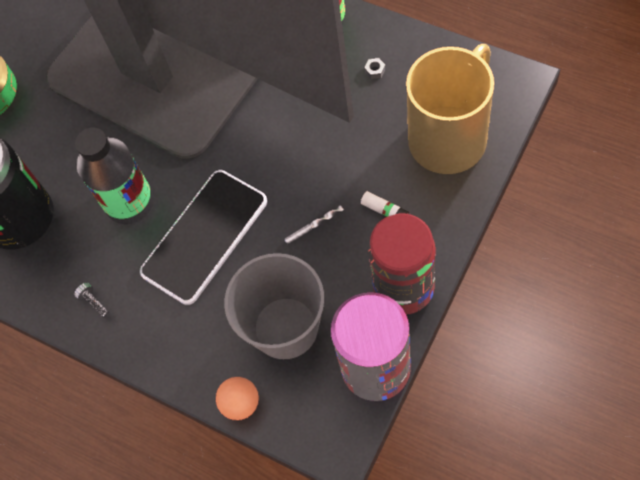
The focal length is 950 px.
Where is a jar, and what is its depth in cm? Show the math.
Location: (403, 261)
Endpoints: (370, 264), (434, 264)
Apparent span = 434 - 370 = 64 px
Physical span ~ 5.7 cm
Distance from the camera = focal length * physical span / apparent span = 950 * 5.7 / 64 = 84.6 cm
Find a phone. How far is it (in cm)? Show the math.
Location: (203, 237)
Endpoints: (163, 290), (243, 182)
Apparent span = sqrt((243 - 163)**2 + (290 - 182)**2) = 134 px
Physical span ~ 14.1 cm
Distance from the camera = focal length * physical span / apparent span = 950 * 14.1 / 134 = 100.0 cm
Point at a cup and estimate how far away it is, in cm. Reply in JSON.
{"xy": [276, 304], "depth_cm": 94.1}
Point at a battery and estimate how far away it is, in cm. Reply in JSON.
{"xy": [381, 205], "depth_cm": 96.3}
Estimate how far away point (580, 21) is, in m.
2.017
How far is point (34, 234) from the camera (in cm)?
98.5
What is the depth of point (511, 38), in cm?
201.7
